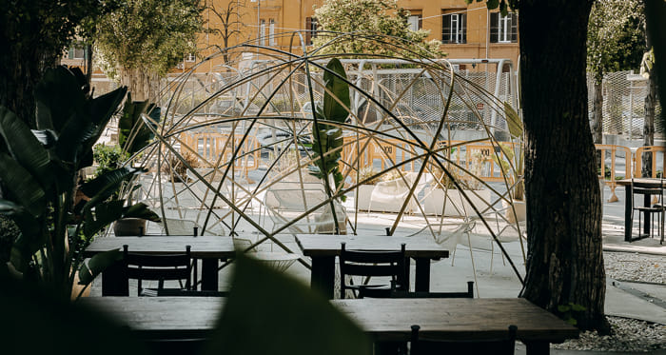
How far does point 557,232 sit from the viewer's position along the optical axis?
4.84 m

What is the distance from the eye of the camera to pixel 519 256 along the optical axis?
26.4ft

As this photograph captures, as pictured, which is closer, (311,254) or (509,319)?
(509,319)

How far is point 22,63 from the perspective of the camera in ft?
20.3

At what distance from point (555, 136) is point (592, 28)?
1035 centimetres

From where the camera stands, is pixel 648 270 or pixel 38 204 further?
pixel 648 270

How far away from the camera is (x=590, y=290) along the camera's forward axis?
486 cm

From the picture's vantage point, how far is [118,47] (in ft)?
48.0

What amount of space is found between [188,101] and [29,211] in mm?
16472

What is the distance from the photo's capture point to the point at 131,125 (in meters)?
7.92

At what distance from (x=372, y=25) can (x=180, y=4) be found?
944 centimetres

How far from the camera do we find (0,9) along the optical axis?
5.52 metres

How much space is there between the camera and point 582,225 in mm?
4824

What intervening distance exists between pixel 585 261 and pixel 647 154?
855 cm

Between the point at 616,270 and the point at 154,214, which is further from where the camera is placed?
the point at 616,270

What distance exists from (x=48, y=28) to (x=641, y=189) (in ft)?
23.1

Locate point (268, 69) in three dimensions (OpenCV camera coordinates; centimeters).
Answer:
(-61, -104, 672)

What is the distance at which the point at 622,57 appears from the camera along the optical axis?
14.2 metres

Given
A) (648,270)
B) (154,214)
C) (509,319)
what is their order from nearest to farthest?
(509,319) < (154,214) < (648,270)

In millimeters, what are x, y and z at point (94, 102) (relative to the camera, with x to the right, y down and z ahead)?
(-1573, -496, 4637)

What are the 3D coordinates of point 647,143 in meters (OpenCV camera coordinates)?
(5.63, -0.61, 12.57)

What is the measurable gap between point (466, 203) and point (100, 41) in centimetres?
834

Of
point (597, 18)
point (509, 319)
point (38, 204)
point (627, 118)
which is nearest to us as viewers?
point (509, 319)
